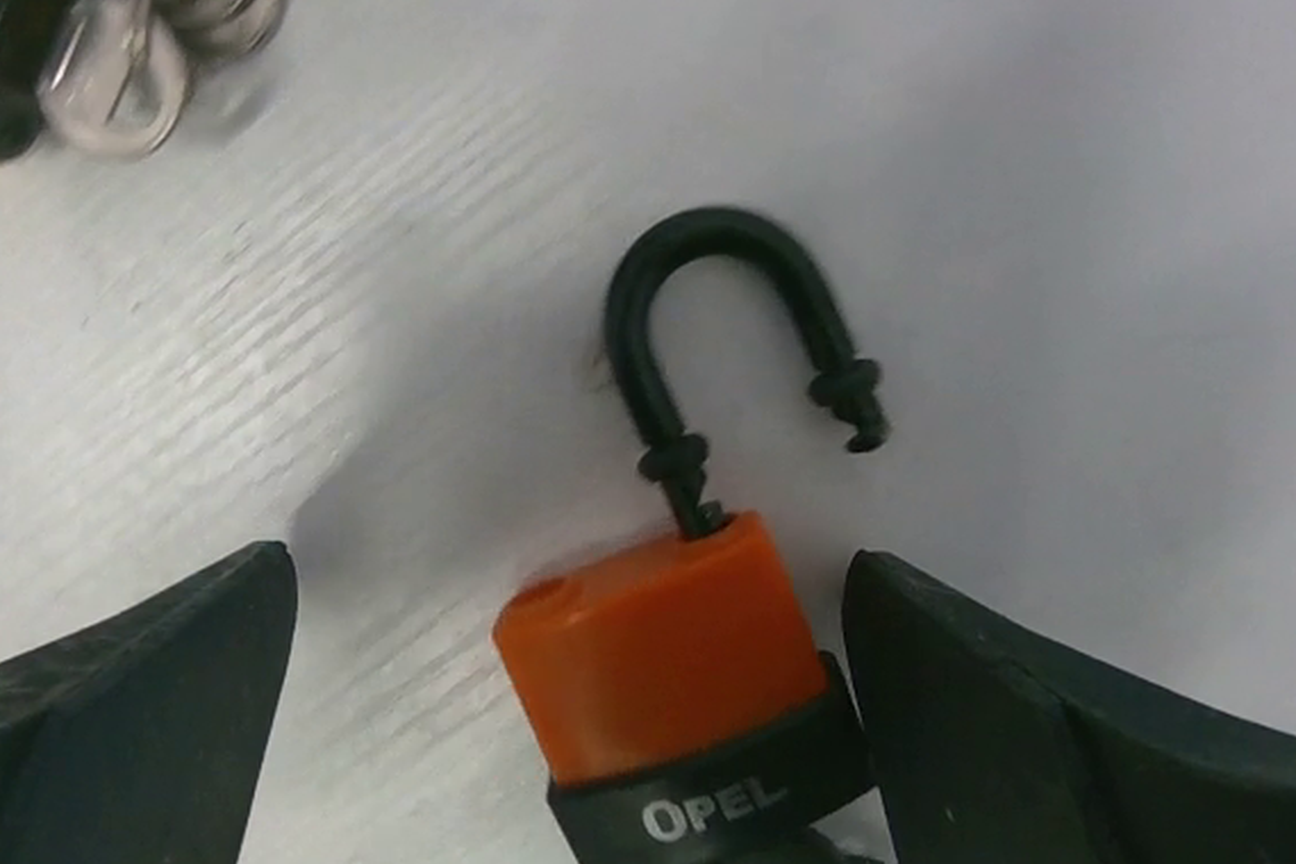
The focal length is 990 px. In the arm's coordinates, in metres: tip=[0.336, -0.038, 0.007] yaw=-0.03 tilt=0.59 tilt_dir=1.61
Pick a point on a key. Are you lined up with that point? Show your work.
Key: at (114, 82)
Spot straight below the gripper: (566, 567)
Error right in the image ≈ -0.055 m
Error up in the image ≈ 0.068 m
Image right, in the arm's axes = (cos(yaw), sin(yaw)) = (cos(-0.03), sin(-0.03)) = (1.000, -0.030)
Image up, in the arm's axes = (-sin(yaw), cos(yaw)) = (0.030, 1.000)
Move = error right × image right + error up × image up = -0.055 × (1.000, -0.030) + 0.068 × (0.030, 1.000) = (-0.053, 0.070) m
New position = tip + move = (0.336, -0.038) + (-0.053, 0.070) = (0.283, 0.032) m
Length of the move = √((-0.053)² + 0.070²) = 0.088 m
Lined up (within 0.02 m)? 0.088 ≥ 0.02, so no
